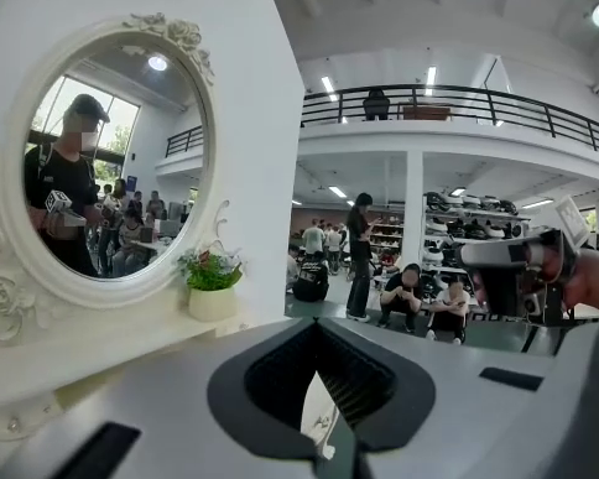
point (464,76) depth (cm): 244
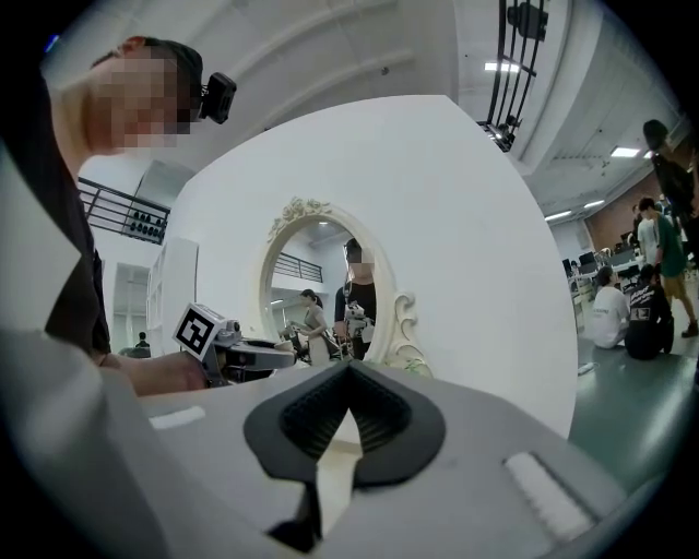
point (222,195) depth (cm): 93
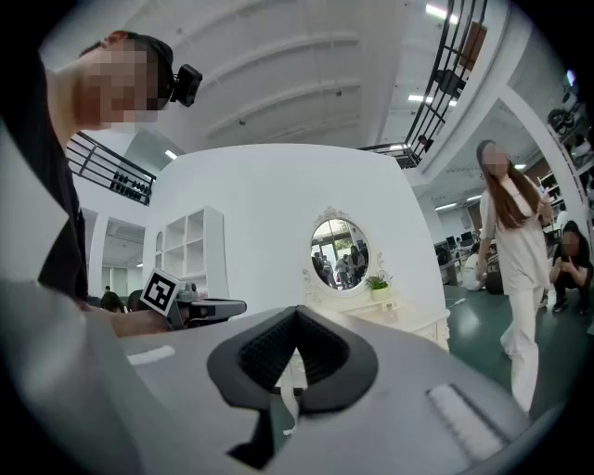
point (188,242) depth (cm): 107
